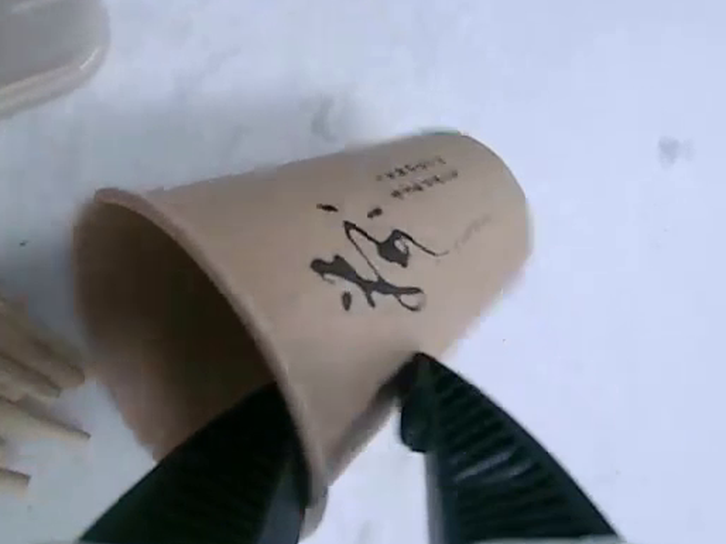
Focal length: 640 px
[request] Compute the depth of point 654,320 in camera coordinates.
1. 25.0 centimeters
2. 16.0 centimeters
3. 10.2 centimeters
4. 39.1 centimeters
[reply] 1
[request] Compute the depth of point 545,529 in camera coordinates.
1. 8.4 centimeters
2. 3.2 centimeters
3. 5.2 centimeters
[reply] 1
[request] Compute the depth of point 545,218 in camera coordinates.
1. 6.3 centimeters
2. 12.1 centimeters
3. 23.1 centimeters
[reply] 3
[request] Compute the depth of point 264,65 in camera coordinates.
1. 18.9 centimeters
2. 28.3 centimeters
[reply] 1
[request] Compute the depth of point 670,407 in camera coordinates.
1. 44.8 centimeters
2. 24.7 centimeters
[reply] 2
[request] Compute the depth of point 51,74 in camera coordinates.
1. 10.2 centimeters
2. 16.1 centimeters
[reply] 2
